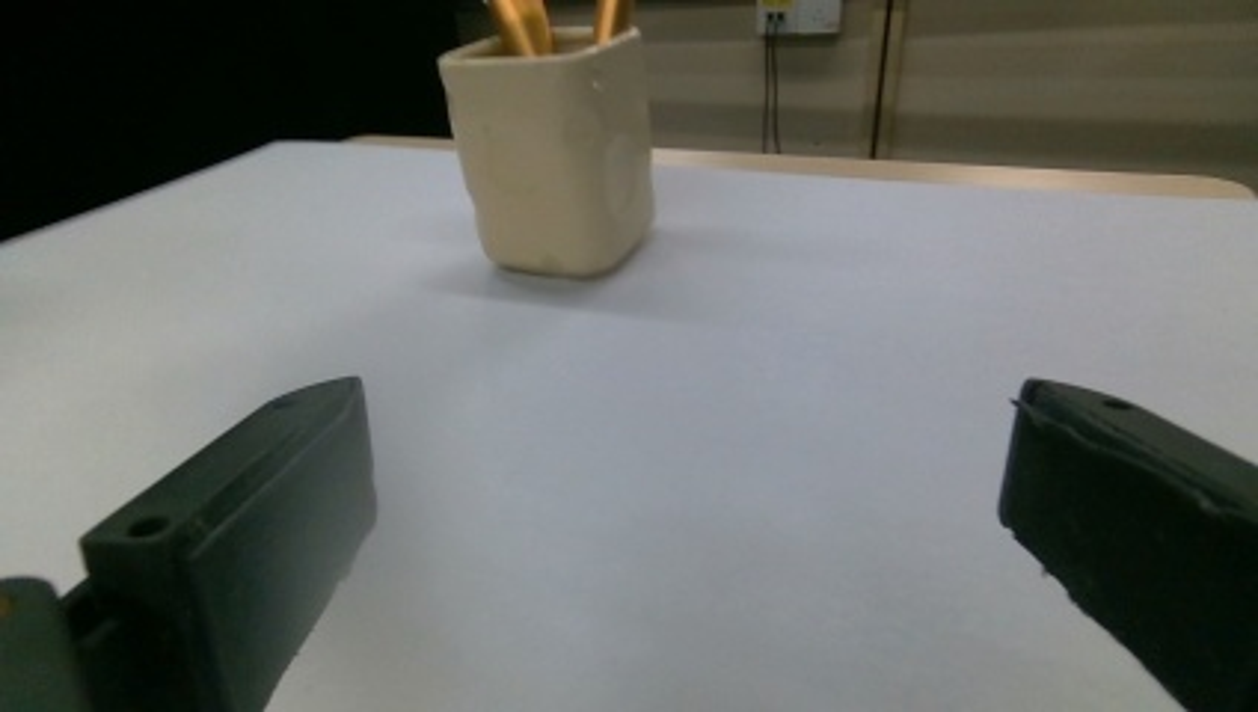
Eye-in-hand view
> Set the gripper width for the cup at [550, 146]: how wide is it? Tell me briefly.
Around 9.4 centimeters, I'd say.
> Report the depth value at the cup at [550, 146]. Tell me briefly.
It's about 29.1 centimeters away.
